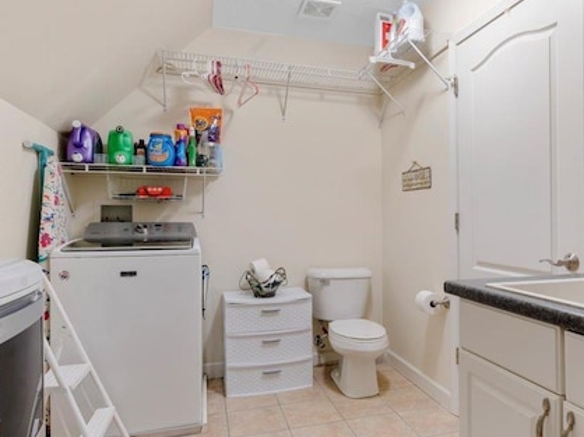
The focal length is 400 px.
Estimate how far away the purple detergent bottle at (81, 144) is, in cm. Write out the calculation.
Edge pixels: (78, 120), (78, 163)
Physical size ≈ 24.9 cm
Size in pixels = 163 - 120 = 43 px
Distance = focal length · physical size / size in pixels = 400 · 24.9 / 43 = 231.6 cm
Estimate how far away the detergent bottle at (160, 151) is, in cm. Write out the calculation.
Edge pixels: (160, 133), (161, 167)
Physical size ≈ 20.8 cm
Size in pixels = √((161 - 160)² + (167 - 133)²) = 34 px
Distance = focal length · physical size / size in pixels = 400 · 20.8 / 34 = 244.7 cm
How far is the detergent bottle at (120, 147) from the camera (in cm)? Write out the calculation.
Edge pixels: (120, 125), (120, 165)
Physical size ≈ 23.9 cm
Size in pixels = 165 - 125 = 40 px
Distance = focal length · physical size / size in pixels = 400 · 23.9 / 40 = 239.0 cm
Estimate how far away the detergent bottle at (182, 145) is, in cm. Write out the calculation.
Edge pixels: (182, 123), (181, 166)
Physical size ≈ 27.4 cm
Size in pixels = √((182 - 181)² + (166 - 123)²) = 43 px
Distance = focal length · physical size / size in pixels = 400 · 27.4 / 43 = 254.9 cm
